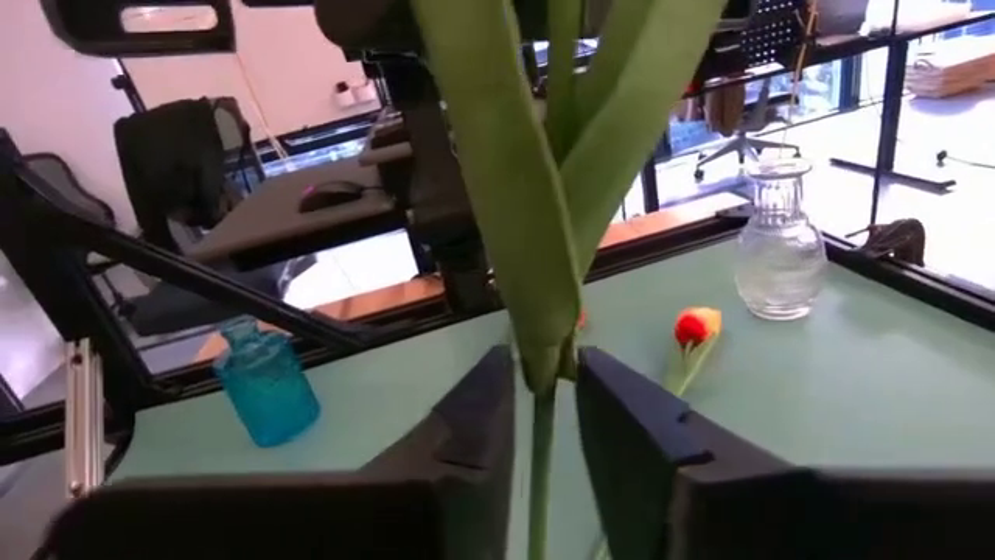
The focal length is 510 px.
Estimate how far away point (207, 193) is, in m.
1.852
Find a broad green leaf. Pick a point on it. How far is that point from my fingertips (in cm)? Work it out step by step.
Where the fingertips would meet: pixel (556, 366), depth ≈ 10.9 cm
Broad green leaf: pixel (468, 28), depth ≈ 6.5 cm
Ahead = object depth − fingertip depth = 6.5 − 10.9 = -4.4 cm
Right of the fingertips ≈ -1.6 cm
Down from the fingertips ≈ -5.1 cm
Straight-line distance = √(ahead² + right² + down²) = √((-4.4)² + (-1.6)² + (-5.1)²) = 6.9 cm
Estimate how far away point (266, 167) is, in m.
2.612
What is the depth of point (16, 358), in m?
2.386
